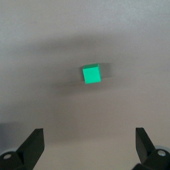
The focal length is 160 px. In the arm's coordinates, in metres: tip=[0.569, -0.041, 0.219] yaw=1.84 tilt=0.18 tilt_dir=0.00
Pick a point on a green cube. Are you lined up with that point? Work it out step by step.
Green cube: pixel (91, 73)
Spot straight below the gripper: (98, 75)
Error right in the picture ≈ -0.014 m
Error up in the picture ≈ 0.004 m
Picture right, in the arm's axes = (cos(yaw), sin(yaw)) = (cos(1.84), sin(1.84)) = (-0.266, 0.964)
Picture up, in the arm's axes = (-sin(yaw), cos(yaw)) = (-0.964, -0.266)
Move = error right * picture right + error up * picture up = -0.014 * (-0.266, 0.964) + 0.004 * (-0.964, -0.266) = (0.000, -0.015) m
New position = tip + move = (0.569, -0.041) + (0.000, -0.015) = (0.569, -0.056) m
Distance to move = sqrt(0.000^2 + (-0.015)^2) = 0.015 m
Lined up (within 0.02 m)? 0.015 < 0.02, so yes
